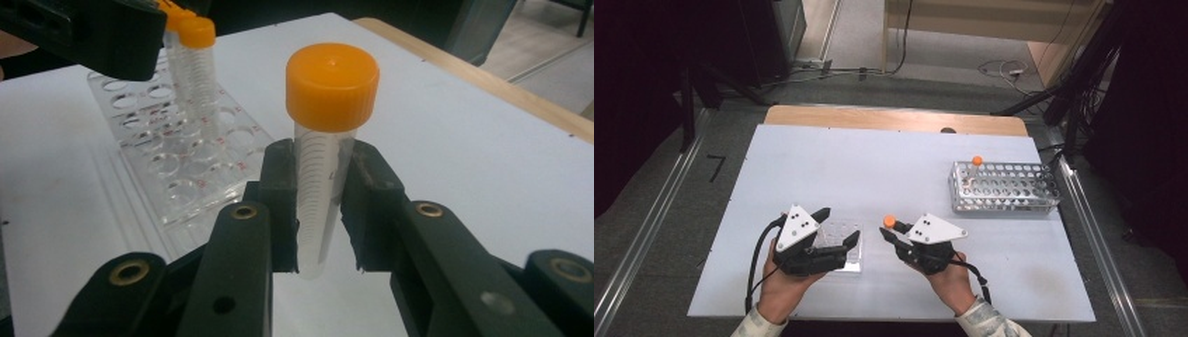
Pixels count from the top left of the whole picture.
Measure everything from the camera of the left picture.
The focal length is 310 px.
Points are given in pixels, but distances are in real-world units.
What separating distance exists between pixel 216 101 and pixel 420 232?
0.175m

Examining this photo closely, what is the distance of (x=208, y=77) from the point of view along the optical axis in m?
0.199

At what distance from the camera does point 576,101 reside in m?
1.739

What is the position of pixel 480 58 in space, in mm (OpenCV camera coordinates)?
(1058, -639, 1736)

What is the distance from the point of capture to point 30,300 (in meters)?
0.179

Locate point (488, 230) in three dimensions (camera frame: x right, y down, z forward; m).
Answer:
(0.150, 0.048, 0.236)

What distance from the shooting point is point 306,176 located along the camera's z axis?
80 mm

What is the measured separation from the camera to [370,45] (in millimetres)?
450

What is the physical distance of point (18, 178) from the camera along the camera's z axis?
9.45 inches

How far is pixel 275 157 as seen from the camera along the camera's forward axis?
0.089m

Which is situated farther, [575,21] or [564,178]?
[575,21]

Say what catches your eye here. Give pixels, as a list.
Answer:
- clear orange-capped plastic tube [325, 140]

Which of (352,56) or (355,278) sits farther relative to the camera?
(355,278)

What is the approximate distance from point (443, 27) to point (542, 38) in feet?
5.790

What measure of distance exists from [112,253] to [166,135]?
91mm

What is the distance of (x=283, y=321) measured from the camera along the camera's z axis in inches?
7.11

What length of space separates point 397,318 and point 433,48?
46.7 centimetres
